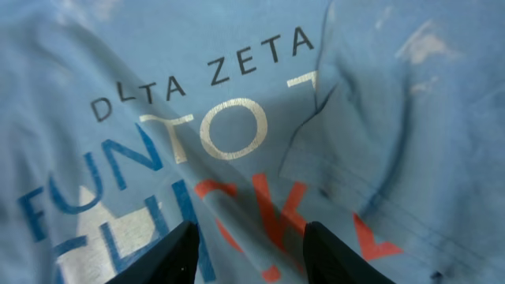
L/R of the T-shirt at pixel (166, 94) w.r.t. gripper	left
remaining stroke from fingertips to the T-shirt at pixel (166, 94)	8 cm
the T-shirt at pixel (166, 94) offset above or below gripper aim (wrist camera)	up 3 cm
